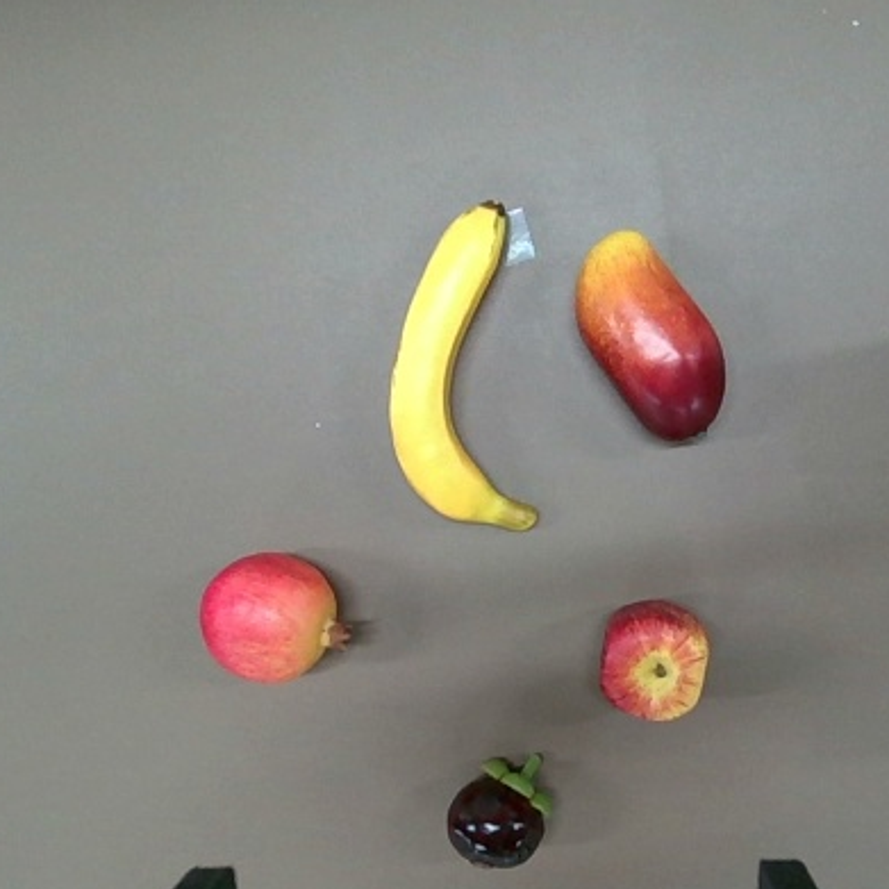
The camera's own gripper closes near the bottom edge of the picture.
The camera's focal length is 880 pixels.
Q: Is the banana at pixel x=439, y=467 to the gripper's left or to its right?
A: left
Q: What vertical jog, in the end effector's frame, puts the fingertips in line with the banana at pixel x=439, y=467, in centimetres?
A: up by 8.0 centimetres
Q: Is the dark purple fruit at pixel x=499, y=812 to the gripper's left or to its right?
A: left
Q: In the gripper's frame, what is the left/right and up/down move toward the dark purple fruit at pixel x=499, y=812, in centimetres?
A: left by 2.7 centimetres, down by 13.1 centimetres
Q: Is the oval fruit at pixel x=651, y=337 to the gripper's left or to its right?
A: right
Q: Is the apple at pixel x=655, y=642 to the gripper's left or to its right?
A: right
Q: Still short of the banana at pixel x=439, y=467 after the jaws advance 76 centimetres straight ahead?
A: no
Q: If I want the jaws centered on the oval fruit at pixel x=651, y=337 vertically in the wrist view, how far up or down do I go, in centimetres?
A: up by 14.9 centimetres
